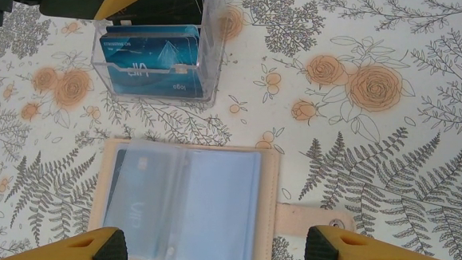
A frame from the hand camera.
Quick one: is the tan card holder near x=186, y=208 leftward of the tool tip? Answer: Yes.
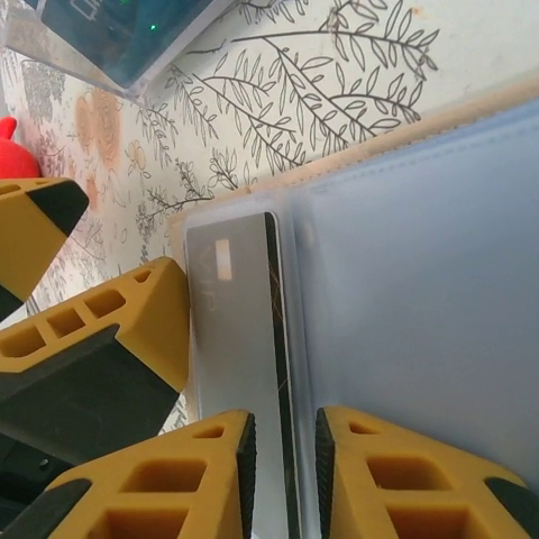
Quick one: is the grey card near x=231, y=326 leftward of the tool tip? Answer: Yes.
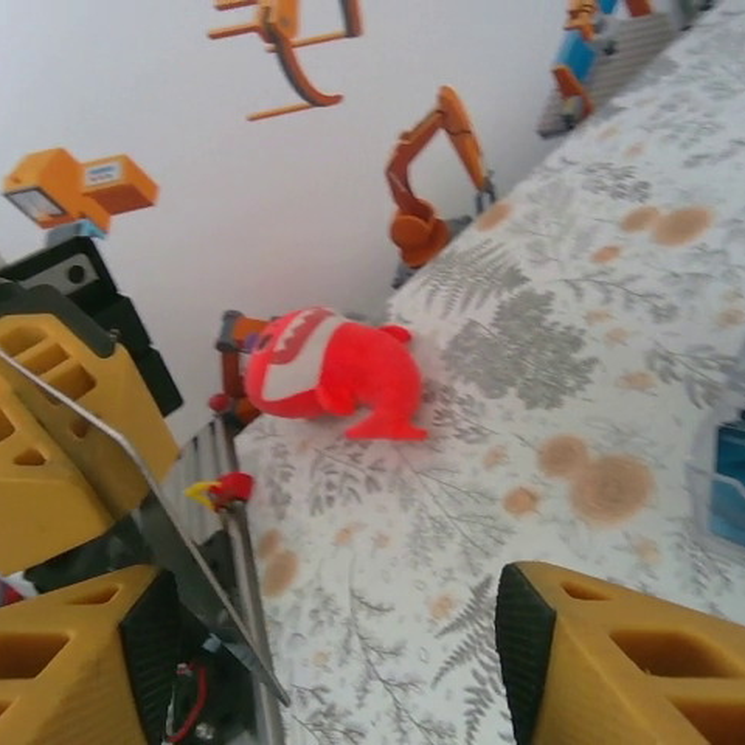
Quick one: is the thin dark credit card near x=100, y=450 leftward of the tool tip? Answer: Yes.
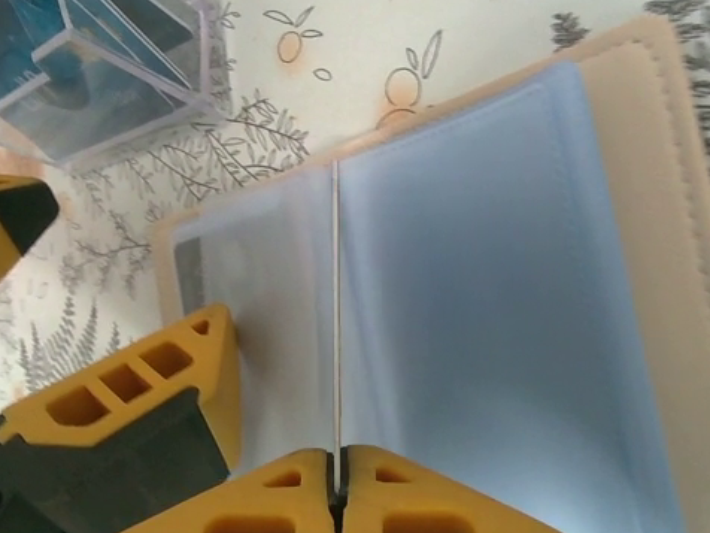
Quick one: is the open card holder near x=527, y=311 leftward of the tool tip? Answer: No.
